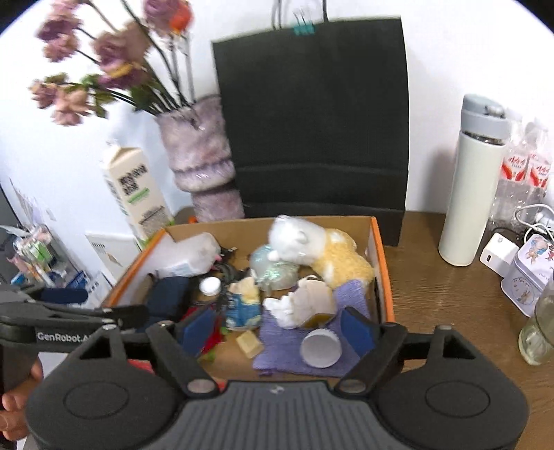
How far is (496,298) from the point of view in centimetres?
25.2

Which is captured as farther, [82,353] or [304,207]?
[304,207]

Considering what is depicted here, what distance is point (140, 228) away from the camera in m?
0.40

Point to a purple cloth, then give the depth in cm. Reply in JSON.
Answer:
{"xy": [349, 297], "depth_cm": 25.1}

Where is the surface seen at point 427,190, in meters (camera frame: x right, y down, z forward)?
(0.272, -0.107, 0.401)

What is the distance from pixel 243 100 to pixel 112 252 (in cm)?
96.7

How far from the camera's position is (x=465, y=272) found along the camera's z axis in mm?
297

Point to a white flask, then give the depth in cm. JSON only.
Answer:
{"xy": [473, 176], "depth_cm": 22.7}

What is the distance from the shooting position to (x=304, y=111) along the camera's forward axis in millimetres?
292

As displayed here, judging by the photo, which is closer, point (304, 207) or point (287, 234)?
point (287, 234)

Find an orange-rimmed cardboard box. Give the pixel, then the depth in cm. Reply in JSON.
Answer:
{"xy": [380, 263], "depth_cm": 25.5}

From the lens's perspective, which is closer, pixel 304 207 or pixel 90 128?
pixel 304 207

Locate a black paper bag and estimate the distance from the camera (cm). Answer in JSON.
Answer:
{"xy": [312, 118], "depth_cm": 29.5}

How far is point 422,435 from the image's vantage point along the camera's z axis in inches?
1.38

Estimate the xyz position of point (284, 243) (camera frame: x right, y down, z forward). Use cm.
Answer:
(0.8, -0.7, 28.5)

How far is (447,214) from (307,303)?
9.04 inches

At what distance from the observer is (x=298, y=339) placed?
0.889ft

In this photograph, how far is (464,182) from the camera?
24.2cm

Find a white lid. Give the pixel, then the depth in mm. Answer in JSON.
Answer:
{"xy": [320, 347], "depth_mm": 241}

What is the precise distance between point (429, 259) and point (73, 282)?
71.38 inches

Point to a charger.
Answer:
(499, 258)

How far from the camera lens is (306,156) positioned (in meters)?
0.33

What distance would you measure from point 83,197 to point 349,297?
3.337ft
